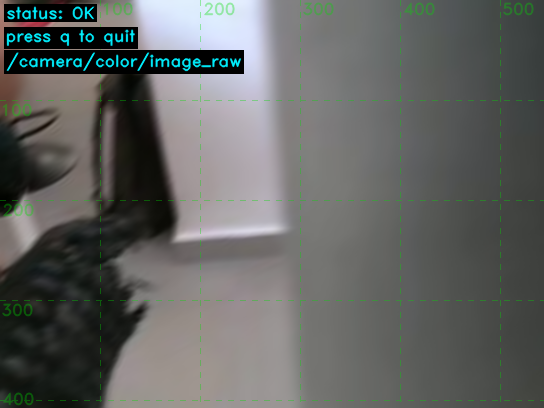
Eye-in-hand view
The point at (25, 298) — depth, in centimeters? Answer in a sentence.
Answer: The distance between the lens and the point at (25, 298) is 7.4 cm.
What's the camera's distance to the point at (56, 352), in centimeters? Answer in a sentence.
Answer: The point at (56, 352) lies at roughly 7.3 cm from the camera.
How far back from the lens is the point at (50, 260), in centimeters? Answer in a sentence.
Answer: The camera sees the point at (50, 260) at a depth of 8.1 cm.
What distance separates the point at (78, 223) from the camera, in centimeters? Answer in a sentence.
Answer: From where the picture was taken, the point at (78, 223) is about 9.2 cm away.
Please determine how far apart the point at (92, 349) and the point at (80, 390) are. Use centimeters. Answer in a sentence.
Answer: The distance separating the point at (92, 349) and the point at (80, 390) is roughly 0.5 cm.
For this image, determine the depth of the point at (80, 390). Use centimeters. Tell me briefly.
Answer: The camera depth at the point at (80, 390) is 7.5 cm.
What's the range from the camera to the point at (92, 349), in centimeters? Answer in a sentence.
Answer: Relative to the camera, the point at (92, 349) sits at a depth of 7.8 cm.
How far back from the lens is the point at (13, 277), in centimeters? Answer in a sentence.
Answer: Along the camera's viewing axis, the point at (13, 277) is 7.8 cm out.
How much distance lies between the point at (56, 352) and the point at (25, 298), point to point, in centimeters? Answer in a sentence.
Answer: The direct distance between the point at (56, 352) and the point at (25, 298) works out to 0.7 cm.
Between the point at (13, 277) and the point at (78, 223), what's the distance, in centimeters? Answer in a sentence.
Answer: The point at (13, 277) and the point at (78, 223) are 1.6 cm apart.
